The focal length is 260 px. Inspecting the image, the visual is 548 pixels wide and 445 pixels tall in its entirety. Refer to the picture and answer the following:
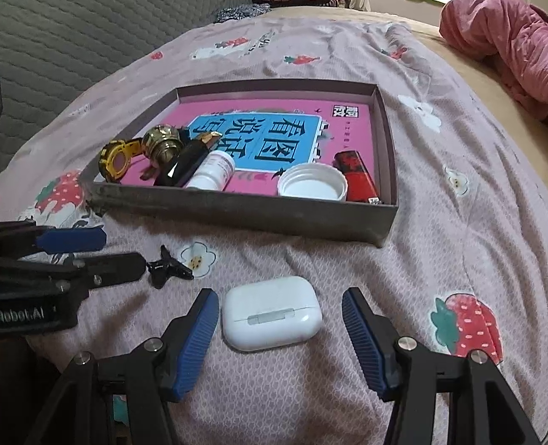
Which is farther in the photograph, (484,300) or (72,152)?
(72,152)

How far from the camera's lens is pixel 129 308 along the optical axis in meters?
0.163

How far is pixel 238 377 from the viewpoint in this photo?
0.129m

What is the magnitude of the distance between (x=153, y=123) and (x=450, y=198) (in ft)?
1.230

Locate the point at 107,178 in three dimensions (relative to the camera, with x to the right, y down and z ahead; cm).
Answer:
(-17.0, -4.5, 22.1)

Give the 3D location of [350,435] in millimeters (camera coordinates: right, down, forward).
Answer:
(40, 114, 99)

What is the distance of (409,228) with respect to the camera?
16.9cm

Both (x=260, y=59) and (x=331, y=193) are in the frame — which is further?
(x=260, y=59)

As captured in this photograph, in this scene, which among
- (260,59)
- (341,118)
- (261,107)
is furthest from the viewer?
(260,59)

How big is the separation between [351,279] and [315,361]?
0.059 metres

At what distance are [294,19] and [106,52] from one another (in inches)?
26.02

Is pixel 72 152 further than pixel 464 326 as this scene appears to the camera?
Yes

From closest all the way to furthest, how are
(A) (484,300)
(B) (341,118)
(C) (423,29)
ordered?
(A) (484,300)
(B) (341,118)
(C) (423,29)

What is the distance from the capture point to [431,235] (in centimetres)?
16.8

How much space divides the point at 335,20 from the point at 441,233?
941mm

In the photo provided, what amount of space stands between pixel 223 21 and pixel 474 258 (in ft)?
4.869

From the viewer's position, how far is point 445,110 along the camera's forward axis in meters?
0.298

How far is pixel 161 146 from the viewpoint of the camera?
0.224 metres

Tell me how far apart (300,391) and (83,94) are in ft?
2.762

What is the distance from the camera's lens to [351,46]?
0.484 metres

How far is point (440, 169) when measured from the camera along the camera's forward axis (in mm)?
214

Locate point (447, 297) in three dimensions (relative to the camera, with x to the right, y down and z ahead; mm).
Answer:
(117, 50, 141)

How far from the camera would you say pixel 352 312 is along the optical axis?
101 millimetres
